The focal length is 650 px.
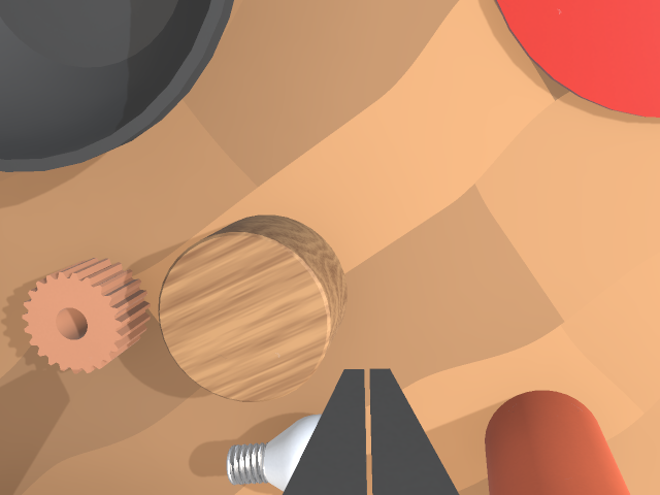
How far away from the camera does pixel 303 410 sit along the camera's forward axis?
0.207 m

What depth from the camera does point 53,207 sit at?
0.207m

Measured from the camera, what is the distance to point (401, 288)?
19.2 centimetres

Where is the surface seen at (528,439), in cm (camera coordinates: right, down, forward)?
(5.1, 5.0, 16.7)

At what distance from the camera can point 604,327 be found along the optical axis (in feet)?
0.602

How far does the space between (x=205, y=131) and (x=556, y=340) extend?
0.120 meters

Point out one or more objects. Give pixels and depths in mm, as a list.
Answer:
- cylinder (253, 307): 171 mm
- gear (101, 306): 191 mm
- bulb (271, 456): 191 mm

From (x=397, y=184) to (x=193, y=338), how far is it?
0.233 ft

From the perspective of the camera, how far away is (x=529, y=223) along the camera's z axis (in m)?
0.181

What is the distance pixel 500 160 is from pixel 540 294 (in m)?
0.040

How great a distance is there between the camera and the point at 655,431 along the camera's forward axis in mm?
187

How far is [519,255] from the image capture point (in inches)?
7.23

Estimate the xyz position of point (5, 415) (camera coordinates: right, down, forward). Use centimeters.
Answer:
(-11.1, 5.7, 22.8)

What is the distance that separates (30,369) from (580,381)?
0.579 feet

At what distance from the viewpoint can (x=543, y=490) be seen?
144 millimetres

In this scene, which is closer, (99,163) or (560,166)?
(560,166)
